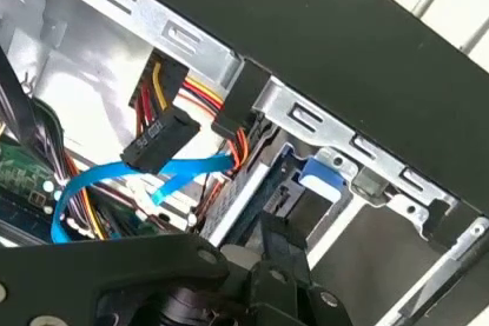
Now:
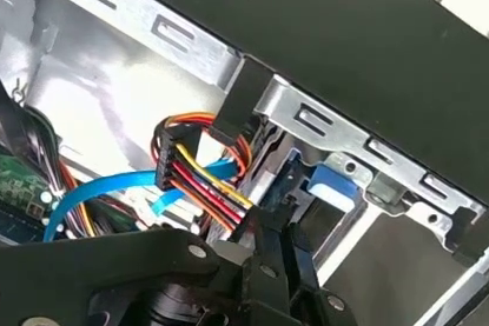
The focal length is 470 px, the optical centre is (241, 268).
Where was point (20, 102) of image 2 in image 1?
[29, 95]
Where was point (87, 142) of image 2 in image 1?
[87, 134]
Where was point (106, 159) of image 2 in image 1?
[104, 150]
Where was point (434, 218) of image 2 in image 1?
[412, 209]
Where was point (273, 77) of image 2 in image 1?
[270, 78]
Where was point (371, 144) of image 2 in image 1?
[357, 140]
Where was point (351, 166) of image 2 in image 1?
[339, 160]
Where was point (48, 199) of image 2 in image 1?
[50, 188]
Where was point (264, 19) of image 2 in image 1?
[263, 27]
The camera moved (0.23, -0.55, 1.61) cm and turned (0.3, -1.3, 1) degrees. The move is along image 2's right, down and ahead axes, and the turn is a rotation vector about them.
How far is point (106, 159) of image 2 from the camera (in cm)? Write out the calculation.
Same point in image 1: (104, 150)
Lens distortion: small
Corrected for the turn = (104, 150) rotated by (-0.3, 1.3, -1) degrees = (114, 156)
Shift in x = 114 - 106 = 8 px, too small to triangulate
Estimated depth ≈ 32.5 cm
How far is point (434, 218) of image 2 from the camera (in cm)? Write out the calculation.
Same point in image 1: (412, 209)
Lens distortion: small
Corrected for the turn = (412, 209) rotated by (-0.3, 1.3, -1) degrees = (423, 208)
Shift in x = 423 - 434 = -11 px
Pixels from centre = 423 - 241 = 182 px
Depth = (focal length · move right - pixels from centre · move ahead) / shift = (470 · 0.23 - 182 · 1.61) / (-11) = (108.1 - 293.02) / (-11) = -184.92 / (-11) = 16.8 cm
